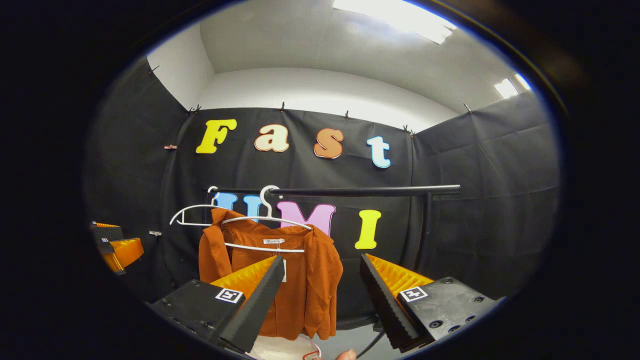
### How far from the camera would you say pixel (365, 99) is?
1502 mm

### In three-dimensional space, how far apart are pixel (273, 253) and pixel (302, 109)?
1235 mm

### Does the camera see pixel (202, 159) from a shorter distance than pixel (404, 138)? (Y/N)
Y

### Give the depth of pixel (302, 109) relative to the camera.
1199 mm

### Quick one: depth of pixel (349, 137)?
1145 mm

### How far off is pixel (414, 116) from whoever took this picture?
1628 mm

